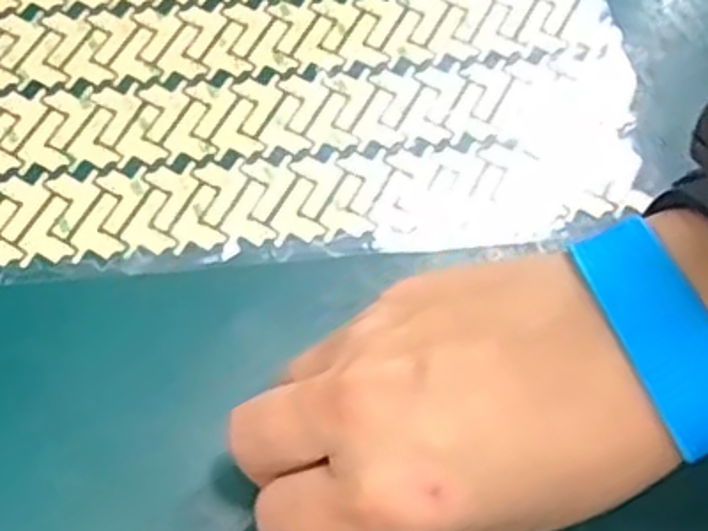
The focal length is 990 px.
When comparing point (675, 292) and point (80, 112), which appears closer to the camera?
point (675, 292)

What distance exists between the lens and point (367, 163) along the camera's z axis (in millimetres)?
348

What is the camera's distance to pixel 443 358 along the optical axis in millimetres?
235

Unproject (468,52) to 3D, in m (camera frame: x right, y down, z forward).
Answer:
(0.042, -0.080, 0.373)

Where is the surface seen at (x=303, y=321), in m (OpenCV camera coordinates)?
(-0.017, 0.018, 0.319)

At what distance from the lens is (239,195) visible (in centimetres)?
33.5

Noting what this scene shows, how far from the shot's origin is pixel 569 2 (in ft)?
1.26

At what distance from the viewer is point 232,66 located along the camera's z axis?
14.02 inches

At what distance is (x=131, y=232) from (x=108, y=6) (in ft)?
0.31

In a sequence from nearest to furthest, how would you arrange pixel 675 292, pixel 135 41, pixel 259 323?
pixel 675 292
pixel 259 323
pixel 135 41

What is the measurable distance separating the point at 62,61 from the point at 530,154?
0.17m

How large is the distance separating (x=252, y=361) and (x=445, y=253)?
0.07 m

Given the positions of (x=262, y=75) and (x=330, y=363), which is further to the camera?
(x=262, y=75)

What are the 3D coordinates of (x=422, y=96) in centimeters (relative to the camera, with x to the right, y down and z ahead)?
(2.4, -6.2, 36.3)

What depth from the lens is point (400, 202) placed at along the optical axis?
34.4 cm

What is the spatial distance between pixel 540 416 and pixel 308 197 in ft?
0.45

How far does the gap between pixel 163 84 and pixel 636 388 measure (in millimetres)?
199

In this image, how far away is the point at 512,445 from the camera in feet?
0.75

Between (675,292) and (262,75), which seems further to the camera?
(262,75)

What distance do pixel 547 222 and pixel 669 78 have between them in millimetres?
82

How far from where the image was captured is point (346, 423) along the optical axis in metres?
0.24

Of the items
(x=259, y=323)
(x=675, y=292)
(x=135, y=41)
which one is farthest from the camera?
(x=135, y=41)

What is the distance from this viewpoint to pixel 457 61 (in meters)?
0.37
